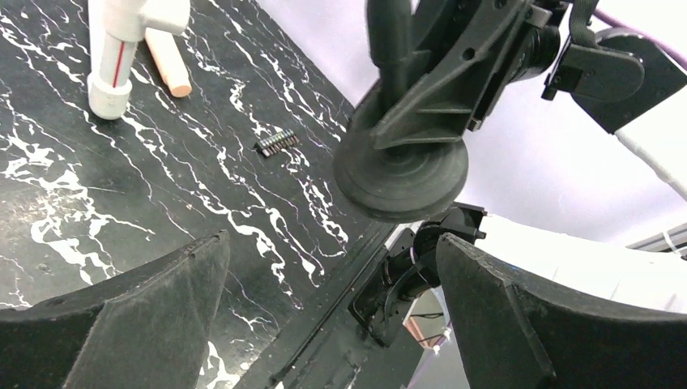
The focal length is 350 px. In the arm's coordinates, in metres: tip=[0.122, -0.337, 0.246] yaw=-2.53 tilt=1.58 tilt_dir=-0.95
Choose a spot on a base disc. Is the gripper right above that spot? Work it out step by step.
Base disc: at (402, 184)
Spot straight below the gripper: (180, 365)
Error right in the image ≈ 0.080 m
Error up in the image ≈ 0.094 m
Image right, in the arm's axes = (cos(yaw), sin(yaw)) = (cos(-2.53), sin(-2.53)) = (-0.819, -0.574)
Image up, in the arm's axes = (-sin(yaw), cos(yaw)) = (0.574, -0.819)
Move = error right × image right + error up × image up = 0.080 × (-0.819, -0.574) + 0.094 × (0.574, -0.819) = (-0.012, -0.123) m
Target = tip + move = (0.122, -0.337) + (-0.012, -0.123) = (0.110, -0.460) m
Length of the move = √((-0.012)² + (-0.123)²) = 0.124 m
Lined up (within 0.02 m)? 0.124 ≥ 0.02, so no
